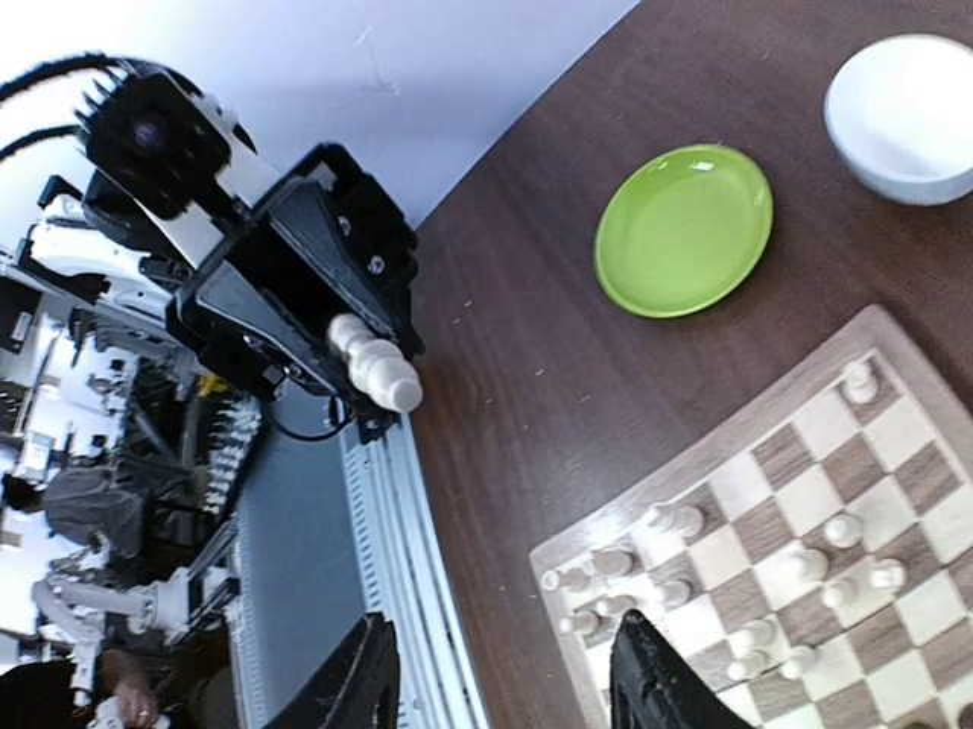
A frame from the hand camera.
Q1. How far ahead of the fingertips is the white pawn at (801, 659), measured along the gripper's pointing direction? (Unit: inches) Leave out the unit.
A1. 2.3

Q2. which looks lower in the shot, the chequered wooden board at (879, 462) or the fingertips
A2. The fingertips

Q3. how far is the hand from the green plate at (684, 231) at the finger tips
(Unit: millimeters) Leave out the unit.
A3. 352

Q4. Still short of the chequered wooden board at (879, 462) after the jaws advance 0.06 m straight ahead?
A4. Yep

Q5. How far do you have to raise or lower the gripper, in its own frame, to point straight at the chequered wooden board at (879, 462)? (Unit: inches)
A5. down by 1.9

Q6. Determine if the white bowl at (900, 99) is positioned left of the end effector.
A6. Nope

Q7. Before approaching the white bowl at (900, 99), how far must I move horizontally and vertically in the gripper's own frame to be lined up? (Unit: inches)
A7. right by 10.7 / up by 6.0

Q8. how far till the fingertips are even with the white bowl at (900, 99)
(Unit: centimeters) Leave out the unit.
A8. 23.0

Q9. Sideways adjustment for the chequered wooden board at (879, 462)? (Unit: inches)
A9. right by 7.9

